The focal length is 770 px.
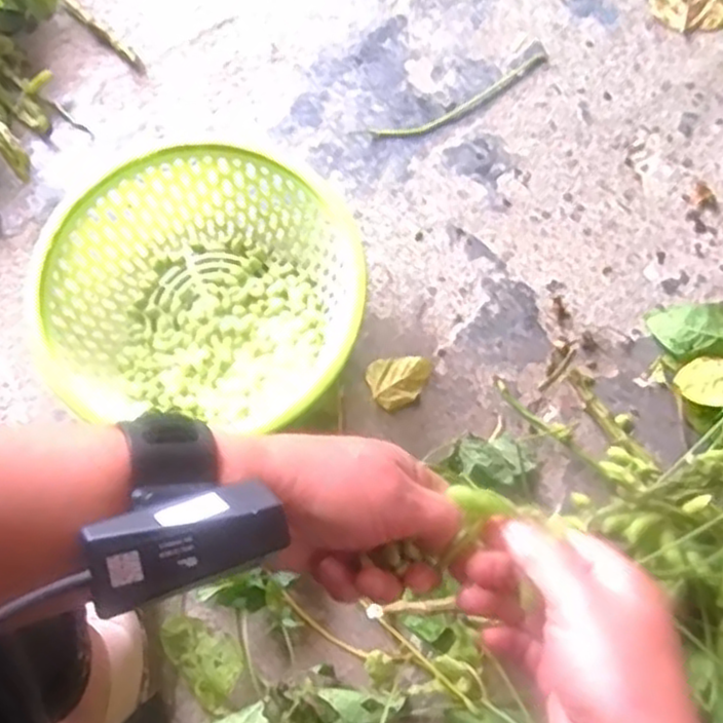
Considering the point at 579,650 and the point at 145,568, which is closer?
the point at 145,568

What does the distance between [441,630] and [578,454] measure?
0.649 feet

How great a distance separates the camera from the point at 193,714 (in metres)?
0.638

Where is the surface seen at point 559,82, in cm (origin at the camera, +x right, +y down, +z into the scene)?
(20.8, -29.3, 81.0)

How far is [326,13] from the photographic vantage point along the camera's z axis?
0.835 metres

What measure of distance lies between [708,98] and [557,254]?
239mm

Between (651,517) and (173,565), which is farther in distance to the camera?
(651,517)

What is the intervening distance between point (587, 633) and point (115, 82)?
742 mm

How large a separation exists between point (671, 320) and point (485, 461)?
8.97 inches

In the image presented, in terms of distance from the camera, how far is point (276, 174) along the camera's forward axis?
692 millimetres

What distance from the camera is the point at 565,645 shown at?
31.6 cm

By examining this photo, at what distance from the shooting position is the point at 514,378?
71.9cm

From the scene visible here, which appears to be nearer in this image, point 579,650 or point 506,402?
point 579,650

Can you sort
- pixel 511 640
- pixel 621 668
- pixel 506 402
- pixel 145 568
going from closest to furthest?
pixel 145 568, pixel 621 668, pixel 511 640, pixel 506 402

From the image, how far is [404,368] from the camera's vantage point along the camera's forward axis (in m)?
0.717

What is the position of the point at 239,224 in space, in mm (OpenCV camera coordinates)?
(-119, -134, 752)

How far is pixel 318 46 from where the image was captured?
0.823m

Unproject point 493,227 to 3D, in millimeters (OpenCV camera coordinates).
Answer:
(131, -133, 765)

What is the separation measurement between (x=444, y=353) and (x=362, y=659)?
0.920 ft

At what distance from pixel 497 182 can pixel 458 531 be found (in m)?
0.488

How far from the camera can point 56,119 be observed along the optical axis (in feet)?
2.636

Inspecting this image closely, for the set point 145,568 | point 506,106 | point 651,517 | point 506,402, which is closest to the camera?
point 145,568

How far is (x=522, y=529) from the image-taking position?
0.363m
